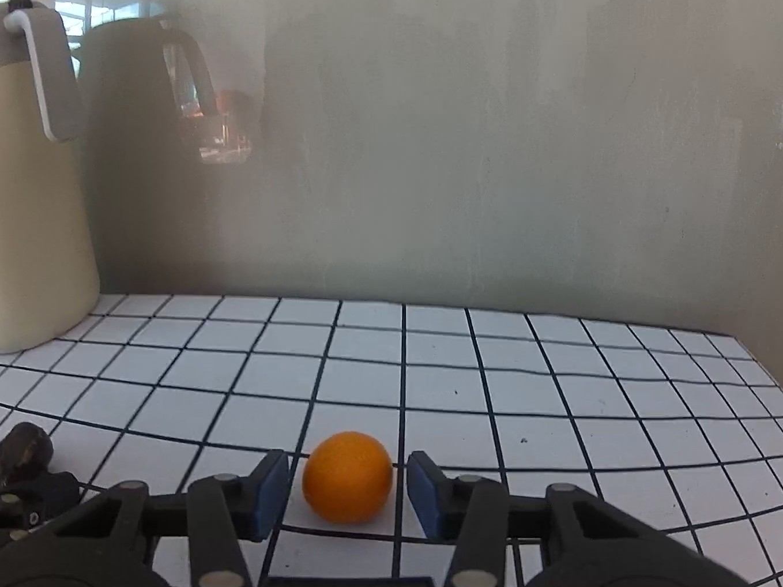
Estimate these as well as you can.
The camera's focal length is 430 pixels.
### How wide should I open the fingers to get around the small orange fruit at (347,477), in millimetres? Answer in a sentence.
Width-wise, the small orange fruit at (347,477) comes in at 33 millimetres.

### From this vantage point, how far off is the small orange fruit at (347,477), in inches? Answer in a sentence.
In this image, the depth of the small orange fruit at (347,477) is roughly 5.7 inches.

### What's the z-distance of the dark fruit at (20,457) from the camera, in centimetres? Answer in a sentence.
The z-distance from the camera to the dark fruit at (20,457) is 14.1 centimetres.

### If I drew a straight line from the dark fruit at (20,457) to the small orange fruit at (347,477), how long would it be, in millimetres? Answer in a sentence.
The vector from the dark fruit at (20,457) to the small orange fruit at (347,477) has a length of 141 millimetres.

